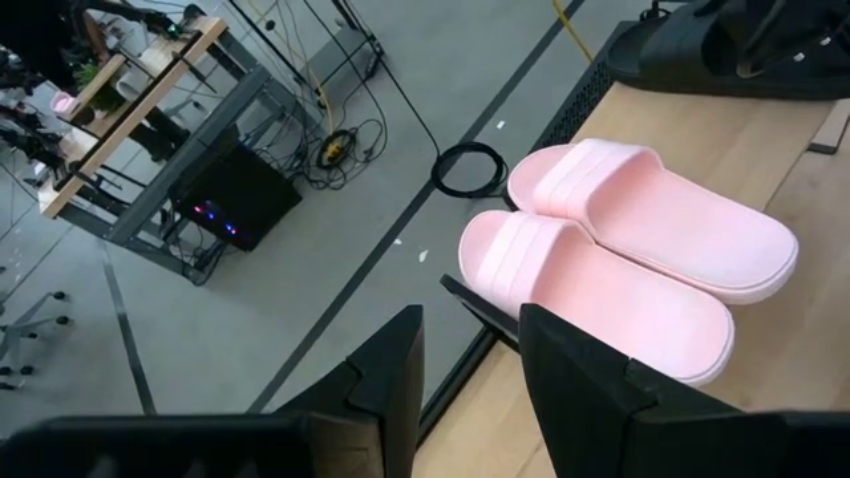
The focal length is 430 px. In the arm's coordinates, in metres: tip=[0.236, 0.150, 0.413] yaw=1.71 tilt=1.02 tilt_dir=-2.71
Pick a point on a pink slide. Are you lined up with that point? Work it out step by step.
Pink slide: pixel (594, 181)
Where the gripper would land, going straight down: below the image
Gap right in the image ≈ 0.046 m
Gap up in the image ≈ 0.209 m
Image right, in the arm's axes = (cos(yaw), sin(yaw)) = (cos(1.71), sin(1.71)) = (-0.139, 0.990)
Image up, in the arm's axes = (-sin(yaw), cos(yaw)) = (-0.990, -0.139)
Move = gap right · image right + gap up · image up = 0.046 · (-0.139, 0.990) + 0.209 · (-0.990, -0.139) = (-0.213, 0.016) m
Goal = tip + move = (0.236, 0.150) + (-0.213, 0.016) = (0.023, 0.166) m
Distance to move = √((-0.213)² + 0.016²) = 0.214 m
Lined up (within 0.02 m)? 0.214 ≥ 0.02, so no
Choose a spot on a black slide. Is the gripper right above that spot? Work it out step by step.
Black slide: pixel (757, 48)
Where the gripper would land, going straight down: below the image
Gap right in the image ≈ 0.184 m
Gap up in the image ≈ 0.262 m
Image right, in the arm's axes = (cos(yaw), sin(yaw)) = (cos(1.71), sin(1.71)) = (-0.139, 0.990)
Image up, in the arm's axes = (-sin(yaw), cos(yaw)) = (-0.990, -0.139)
Move = gap right · image right + gap up · image up = 0.184 · (-0.139, 0.990) + 0.262 · (-0.990, -0.139) = (-0.285, 0.146) m
Goal = tip + move = (0.236, 0.150) + (-0.285, 0.146) = (-0.049, 0.296) m
Distance to move = √((-0.285)² + 0.146²) = 0.320 m
Lined up (within 0.02 m)? 0.320 ≥ 0.02, so no
